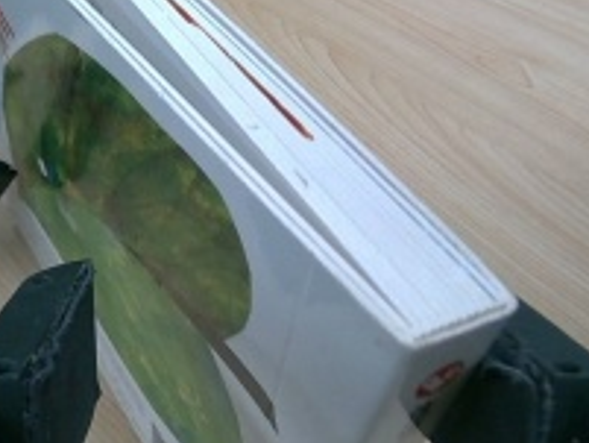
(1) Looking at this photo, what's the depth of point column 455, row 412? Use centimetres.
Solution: 8.2 centimetres
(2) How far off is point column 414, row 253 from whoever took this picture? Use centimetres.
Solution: 7.2 centimetres
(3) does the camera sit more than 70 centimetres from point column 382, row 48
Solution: No
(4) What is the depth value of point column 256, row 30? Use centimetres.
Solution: 34.9 centimetres
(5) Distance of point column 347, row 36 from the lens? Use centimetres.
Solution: 35.0 centimetres
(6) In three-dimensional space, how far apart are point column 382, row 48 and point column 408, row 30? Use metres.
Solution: 0.023 metres
